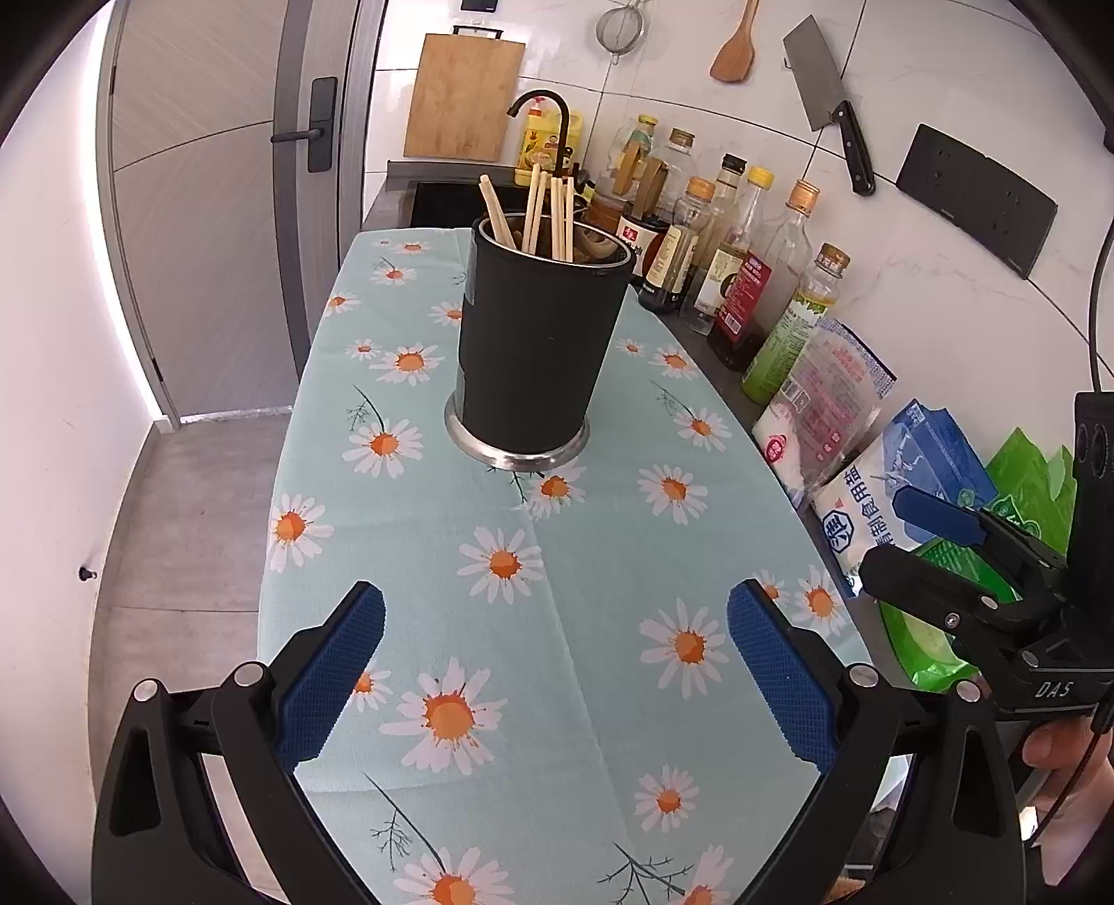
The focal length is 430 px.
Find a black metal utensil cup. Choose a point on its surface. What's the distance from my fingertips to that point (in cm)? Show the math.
Where the fingertips would meet: pixel (559, 577), depth ≈ 13.1 cm
Black metal utensil cup: pixel (539, 319), depth ≈ 24.0 cm
Forward = object depth − fingertip depth = 24.0 − 13.1 = 10.9 cm
Right of the fingertips ≈ -1.1 cm
Down from the fingertips ≈ -12.0 cm
Distance = √(forward² + right² + down²) = √(10.9² + (-1.1)² + (-12.0)²) = 16.2 cm
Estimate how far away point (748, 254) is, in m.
0.441
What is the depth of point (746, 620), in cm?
10.0
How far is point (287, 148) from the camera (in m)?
0.732
